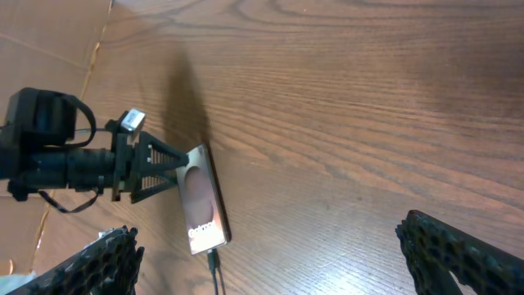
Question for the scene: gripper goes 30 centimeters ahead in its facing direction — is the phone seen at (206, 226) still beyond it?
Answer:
no
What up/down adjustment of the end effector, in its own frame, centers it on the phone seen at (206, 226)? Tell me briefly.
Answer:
It's 202 millimeters down.
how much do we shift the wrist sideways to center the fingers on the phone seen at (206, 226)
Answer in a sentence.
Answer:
To be in line with the phone seen at (206, 226), the fingertips should slide 80 millimeters to the left.
